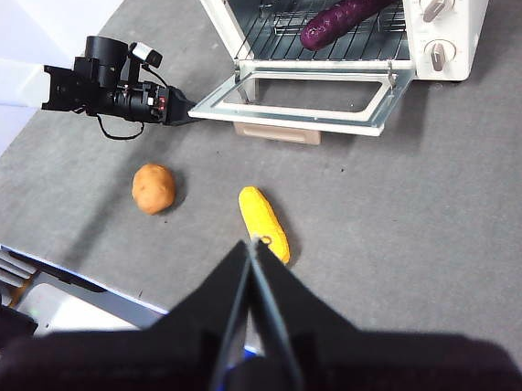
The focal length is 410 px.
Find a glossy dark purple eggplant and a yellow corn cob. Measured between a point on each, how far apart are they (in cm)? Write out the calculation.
Glossy dark purple eggplant: pixel (347, 15), depth ~ 57.0 cm
Yellow corn cob: pixel (263, 221), depth ~ 52.7 cm
Gap across the image ~ 30.3 cm
Depth gap = 57.0 - 52.7 = 4.3 cm
Straight-line distance = sqrt(gap across the image**2 + depth gap**2) = sqrt(30.3**2 + 4.3**2) = 30.6 cm
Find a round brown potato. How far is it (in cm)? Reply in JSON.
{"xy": [152, 188], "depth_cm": 61.6}
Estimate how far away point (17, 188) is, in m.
0.829
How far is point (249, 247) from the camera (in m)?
0.121
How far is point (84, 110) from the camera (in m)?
0.611
